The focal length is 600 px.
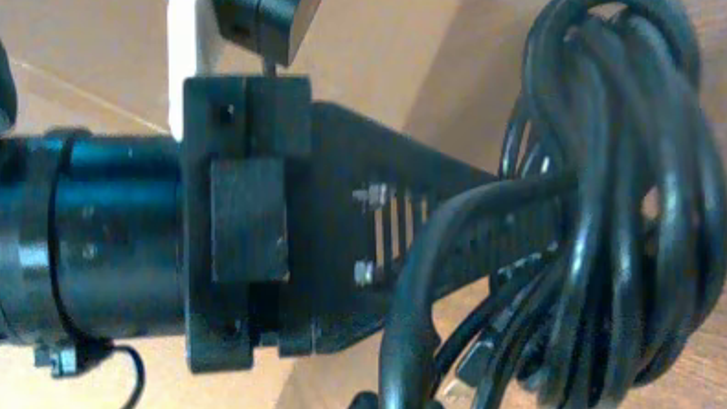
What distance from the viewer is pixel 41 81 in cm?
72.2

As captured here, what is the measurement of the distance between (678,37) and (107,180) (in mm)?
130

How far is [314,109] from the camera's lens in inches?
5.84

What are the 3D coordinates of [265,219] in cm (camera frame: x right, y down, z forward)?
(-2.0, 0.3, 12.6)

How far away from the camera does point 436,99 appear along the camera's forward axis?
0.775 metres

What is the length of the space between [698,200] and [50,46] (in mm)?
773

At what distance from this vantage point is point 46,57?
2.370 ft

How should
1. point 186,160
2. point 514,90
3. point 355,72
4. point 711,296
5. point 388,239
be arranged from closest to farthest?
point 711,296, point 186,160, point 388,239, point 514,90, point 355,72

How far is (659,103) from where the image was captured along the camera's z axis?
107mm

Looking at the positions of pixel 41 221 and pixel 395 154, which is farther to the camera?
pixel 395 154

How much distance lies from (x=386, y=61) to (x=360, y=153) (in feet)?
2.338

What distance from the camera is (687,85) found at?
11.0cm

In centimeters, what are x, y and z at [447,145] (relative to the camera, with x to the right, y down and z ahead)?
(9.4, -6.5, 66.2)

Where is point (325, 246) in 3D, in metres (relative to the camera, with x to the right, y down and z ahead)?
(-0.009, 0.010, 0.149)

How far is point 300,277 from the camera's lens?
14.6 centimetres

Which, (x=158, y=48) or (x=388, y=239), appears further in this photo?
(x=158, y=48)

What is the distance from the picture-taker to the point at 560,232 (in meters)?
0.125

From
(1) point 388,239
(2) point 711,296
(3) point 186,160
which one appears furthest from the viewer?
(1) point 388,239

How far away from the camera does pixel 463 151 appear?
2.028 ft

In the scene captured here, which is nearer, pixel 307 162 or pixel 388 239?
pixel 307 162

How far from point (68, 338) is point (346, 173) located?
0.080m

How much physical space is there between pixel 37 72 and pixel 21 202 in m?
0.672

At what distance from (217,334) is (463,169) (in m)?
0.083
